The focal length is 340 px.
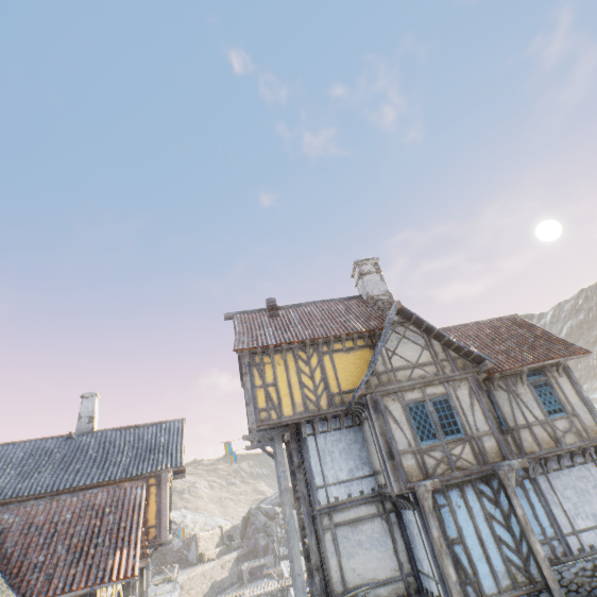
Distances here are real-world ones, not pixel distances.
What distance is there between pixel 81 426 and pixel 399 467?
18437mm

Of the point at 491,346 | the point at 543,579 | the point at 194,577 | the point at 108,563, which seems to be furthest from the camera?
the point at 194,577

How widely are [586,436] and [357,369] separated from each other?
8.46 meters

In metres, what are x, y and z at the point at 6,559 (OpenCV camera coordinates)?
(-9.77, 8.80, 11.53)

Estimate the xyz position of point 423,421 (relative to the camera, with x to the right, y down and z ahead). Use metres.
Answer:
(4.21, 4.19, 11.51)

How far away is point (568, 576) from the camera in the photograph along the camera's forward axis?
1070 cm

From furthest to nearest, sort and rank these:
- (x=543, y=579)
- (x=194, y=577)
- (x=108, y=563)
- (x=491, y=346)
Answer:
(x=194, y=577) > (x=491, y=346) > (x=108, y=563) > (x=543, y=579)

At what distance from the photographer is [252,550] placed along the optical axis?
151 ft

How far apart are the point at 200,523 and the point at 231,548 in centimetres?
910

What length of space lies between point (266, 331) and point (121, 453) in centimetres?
1126

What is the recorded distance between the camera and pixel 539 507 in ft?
38.7

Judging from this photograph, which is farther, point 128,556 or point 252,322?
point 252,322

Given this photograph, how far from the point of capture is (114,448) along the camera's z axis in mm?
18811

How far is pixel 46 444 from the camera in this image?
61.2 ft

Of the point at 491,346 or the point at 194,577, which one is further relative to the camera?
the point at 194,577

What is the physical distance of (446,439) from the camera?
1123 cm

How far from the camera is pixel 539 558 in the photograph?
9401mm

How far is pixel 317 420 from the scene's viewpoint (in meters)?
13.1

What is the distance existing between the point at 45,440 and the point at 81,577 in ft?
34.6

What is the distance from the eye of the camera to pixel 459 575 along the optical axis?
960 cm

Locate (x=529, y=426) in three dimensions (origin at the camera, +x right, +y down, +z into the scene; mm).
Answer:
(8471, 4750, 12515)

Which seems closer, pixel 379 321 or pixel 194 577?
pixel 379 321

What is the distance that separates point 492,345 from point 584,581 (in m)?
7.95
